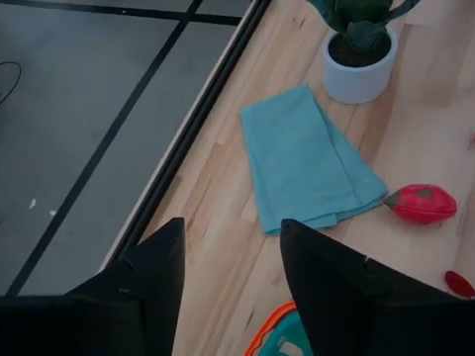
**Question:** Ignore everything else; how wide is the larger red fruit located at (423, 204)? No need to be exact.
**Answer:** 4 centimetres

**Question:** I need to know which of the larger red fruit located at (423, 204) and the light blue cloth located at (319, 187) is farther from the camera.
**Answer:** the light blue cloth

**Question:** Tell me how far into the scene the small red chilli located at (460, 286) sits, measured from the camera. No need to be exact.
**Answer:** 35 centimetres

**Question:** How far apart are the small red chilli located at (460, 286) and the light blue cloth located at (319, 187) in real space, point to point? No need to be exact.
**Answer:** 19 centimetres

